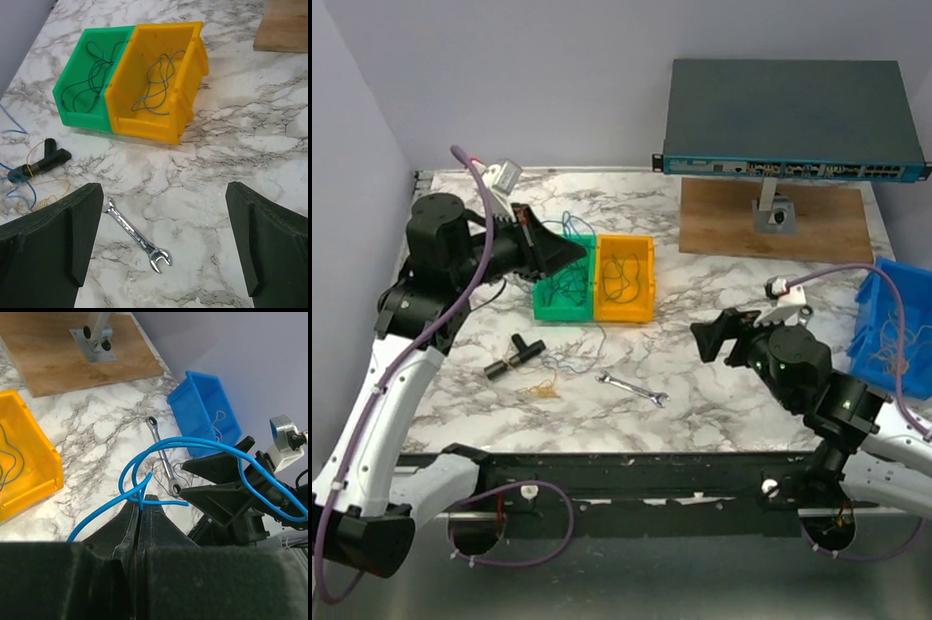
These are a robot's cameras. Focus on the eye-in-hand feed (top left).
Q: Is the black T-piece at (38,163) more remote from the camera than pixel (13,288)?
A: Yep
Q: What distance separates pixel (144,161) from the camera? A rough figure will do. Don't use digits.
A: Four hundred ten millimetres
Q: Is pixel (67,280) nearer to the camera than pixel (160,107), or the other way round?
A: Pixel (67,280)
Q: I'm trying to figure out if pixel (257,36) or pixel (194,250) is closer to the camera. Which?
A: Pixel (194,250)
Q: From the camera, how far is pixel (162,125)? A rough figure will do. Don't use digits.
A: Three hundred sixty-six millimetres
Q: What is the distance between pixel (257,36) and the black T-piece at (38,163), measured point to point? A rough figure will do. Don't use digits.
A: Four hundred forty-three millimetres
